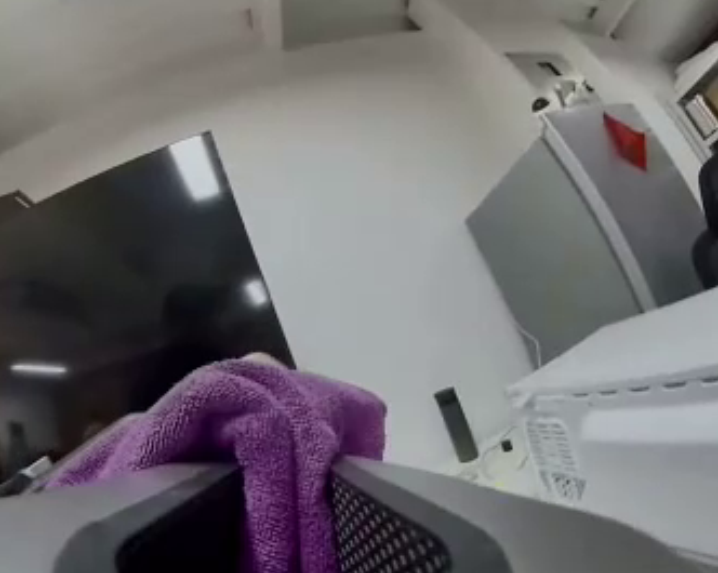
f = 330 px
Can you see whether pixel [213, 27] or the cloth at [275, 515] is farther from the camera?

I think pixel [213, 27].

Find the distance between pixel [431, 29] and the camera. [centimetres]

Somewhere near 174.4 cm.

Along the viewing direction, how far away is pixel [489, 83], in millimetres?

Its depth is about 1570 mm.

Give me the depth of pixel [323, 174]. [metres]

1.274 m from the camera.

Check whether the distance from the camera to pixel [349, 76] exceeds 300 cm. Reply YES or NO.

NO

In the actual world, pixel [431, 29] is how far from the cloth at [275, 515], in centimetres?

The distance is about 239.8 cm.

